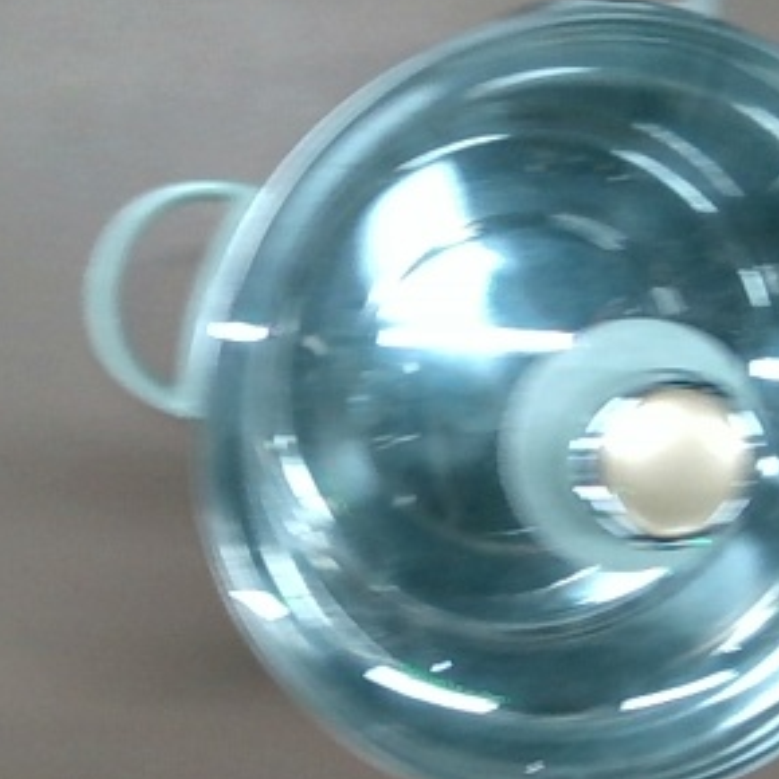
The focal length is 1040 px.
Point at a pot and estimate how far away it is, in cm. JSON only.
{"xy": [363, 635], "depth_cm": 35.4}
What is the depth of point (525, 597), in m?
0.408
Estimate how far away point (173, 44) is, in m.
0.409
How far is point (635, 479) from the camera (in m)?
0.253
